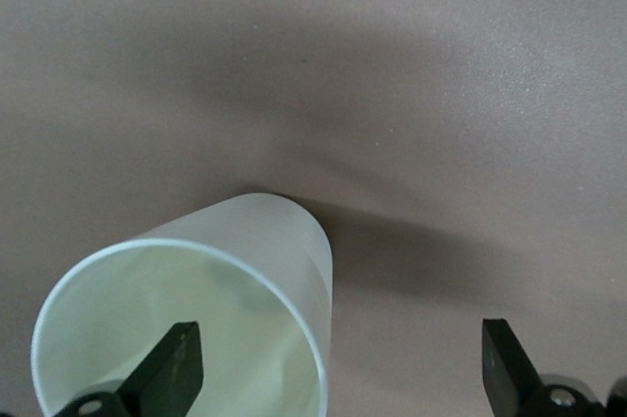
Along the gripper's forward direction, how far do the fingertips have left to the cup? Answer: 1.1 in
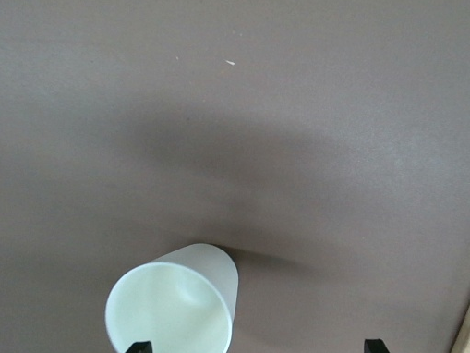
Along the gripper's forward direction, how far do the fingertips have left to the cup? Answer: 4.4 in
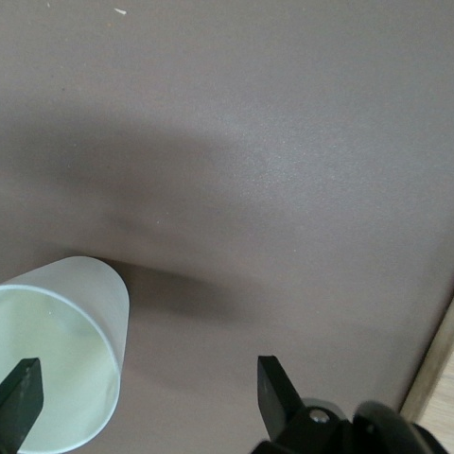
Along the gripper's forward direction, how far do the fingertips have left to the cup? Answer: 2.4 in
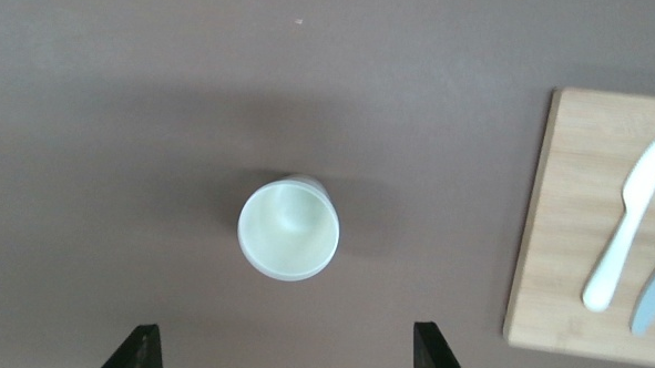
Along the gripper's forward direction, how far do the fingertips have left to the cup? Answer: 9.4 in
